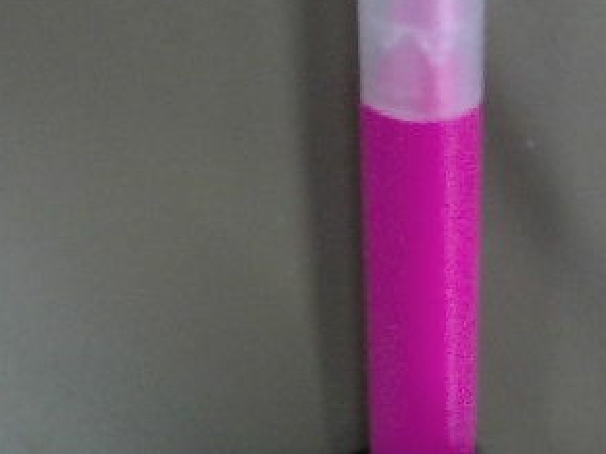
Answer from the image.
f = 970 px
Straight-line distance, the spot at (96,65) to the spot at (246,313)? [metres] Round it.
0.04 m

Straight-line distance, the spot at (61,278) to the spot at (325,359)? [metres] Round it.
0.04 m

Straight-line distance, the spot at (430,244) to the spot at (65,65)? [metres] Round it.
0.05 m

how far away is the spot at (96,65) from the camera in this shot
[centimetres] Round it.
Close to 13 cm.

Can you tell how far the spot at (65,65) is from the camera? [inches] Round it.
5 in, roughly.

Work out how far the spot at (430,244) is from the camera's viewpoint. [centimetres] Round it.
Approximately 12 cm.

